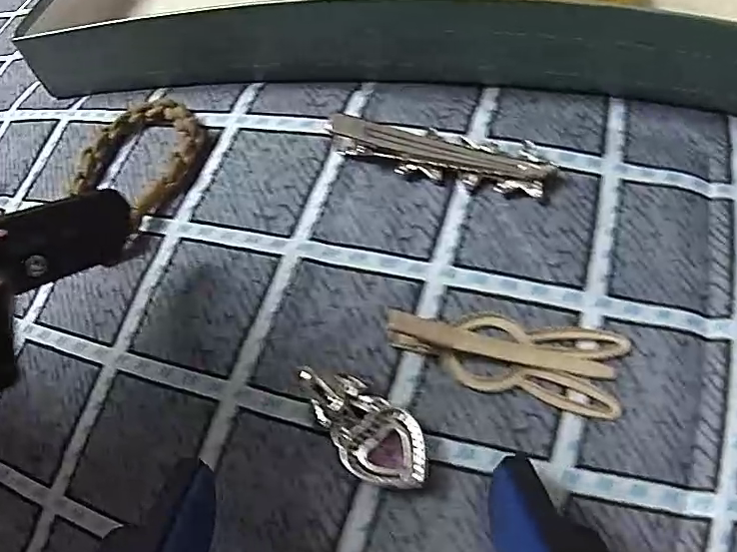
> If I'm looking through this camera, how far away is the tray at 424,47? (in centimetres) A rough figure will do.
17 centimetres.
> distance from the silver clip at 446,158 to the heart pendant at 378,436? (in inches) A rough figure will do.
It's about 3 inches.
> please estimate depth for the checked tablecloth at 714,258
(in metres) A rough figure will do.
Maybe 0.14 metres.
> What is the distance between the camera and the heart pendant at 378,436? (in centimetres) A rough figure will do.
Its depth is about 13 centimetres.
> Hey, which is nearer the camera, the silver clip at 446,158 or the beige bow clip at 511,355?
Pretty sure it's the beige bow clip.
